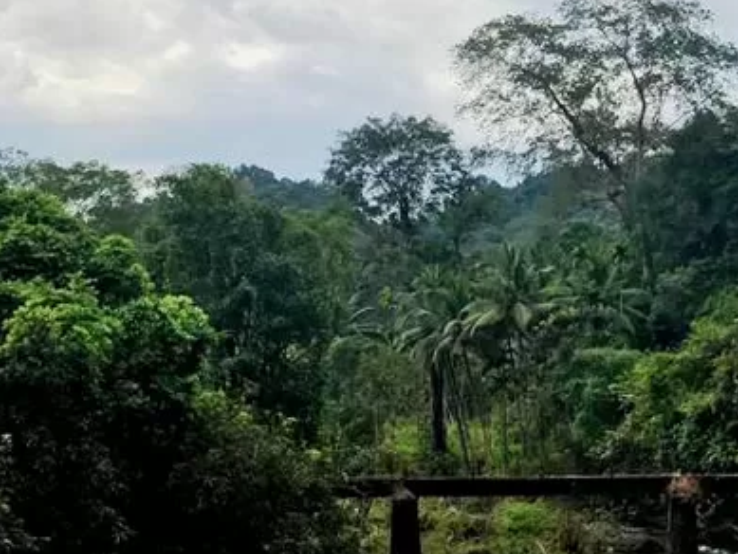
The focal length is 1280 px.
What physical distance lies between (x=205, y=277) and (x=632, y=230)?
17.4 meters

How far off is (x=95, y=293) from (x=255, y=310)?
14.6m

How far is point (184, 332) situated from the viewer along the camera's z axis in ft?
70.7

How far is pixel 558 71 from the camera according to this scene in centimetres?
4872

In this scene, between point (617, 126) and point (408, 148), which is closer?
point (617, 126)

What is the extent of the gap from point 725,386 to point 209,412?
1298cm

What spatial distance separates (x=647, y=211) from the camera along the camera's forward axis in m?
46.0

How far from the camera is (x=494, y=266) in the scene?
4360cm

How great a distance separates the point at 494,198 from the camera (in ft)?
204

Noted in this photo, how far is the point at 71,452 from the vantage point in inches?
754

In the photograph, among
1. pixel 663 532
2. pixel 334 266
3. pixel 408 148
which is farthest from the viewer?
pixel 408 148

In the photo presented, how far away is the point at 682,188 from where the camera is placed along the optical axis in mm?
45108

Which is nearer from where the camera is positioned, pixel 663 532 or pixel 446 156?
pixel 663 532

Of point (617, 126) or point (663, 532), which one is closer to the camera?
point (663, 532)

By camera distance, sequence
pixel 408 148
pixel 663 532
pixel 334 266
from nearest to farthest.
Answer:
pixel 663 532
pixel 334 266
pixel 408 148

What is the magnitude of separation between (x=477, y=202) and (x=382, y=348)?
16897 mm

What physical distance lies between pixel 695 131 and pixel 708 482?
2317 cm

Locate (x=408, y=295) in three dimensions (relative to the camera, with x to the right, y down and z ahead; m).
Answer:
(1.41, 0.65, 44.72)

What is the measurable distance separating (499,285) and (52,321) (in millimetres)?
23815

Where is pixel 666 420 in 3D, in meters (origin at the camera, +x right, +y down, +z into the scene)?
(7.89, 3.77, 33.34)

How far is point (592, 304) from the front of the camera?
43.5 m

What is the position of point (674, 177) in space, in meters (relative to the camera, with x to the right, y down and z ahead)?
(10.81, -3.50, 45.39)

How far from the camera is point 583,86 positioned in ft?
159
